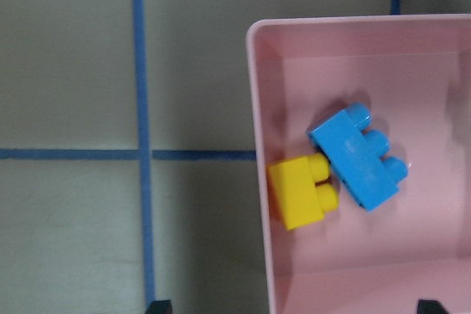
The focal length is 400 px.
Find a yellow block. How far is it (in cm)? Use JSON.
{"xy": [302, 200], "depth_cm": 37.5}
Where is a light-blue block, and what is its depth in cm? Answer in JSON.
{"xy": [354, 152], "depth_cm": 37.3}
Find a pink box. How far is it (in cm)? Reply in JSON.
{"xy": [451, 241], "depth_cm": 42.8}
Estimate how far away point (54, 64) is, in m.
0.371
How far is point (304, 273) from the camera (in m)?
0.414
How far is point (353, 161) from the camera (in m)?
0.374
